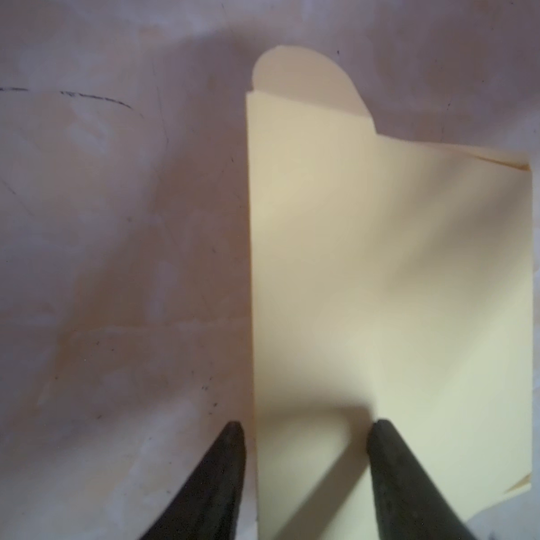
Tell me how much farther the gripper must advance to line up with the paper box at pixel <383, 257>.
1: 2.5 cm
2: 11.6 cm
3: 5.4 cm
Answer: 1
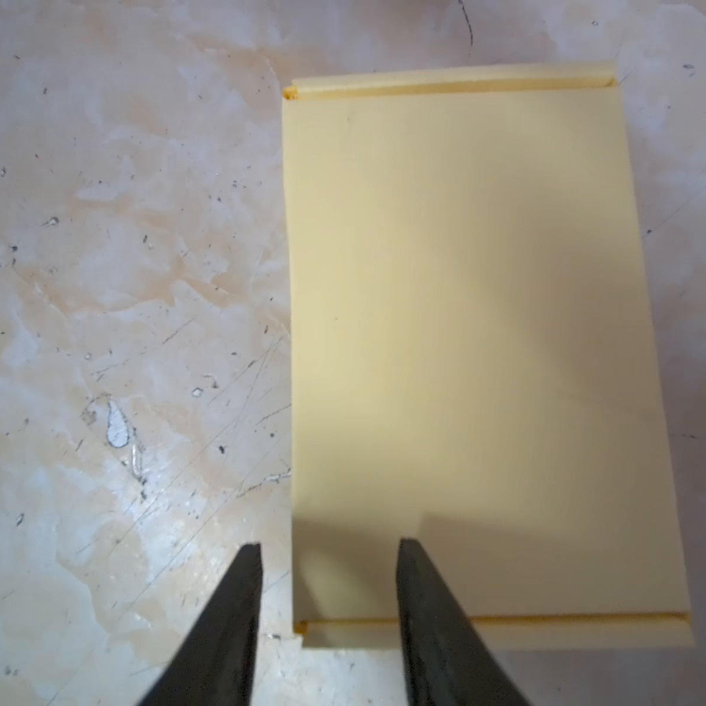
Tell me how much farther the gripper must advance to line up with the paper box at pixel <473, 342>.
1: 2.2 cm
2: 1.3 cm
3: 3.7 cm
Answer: 3
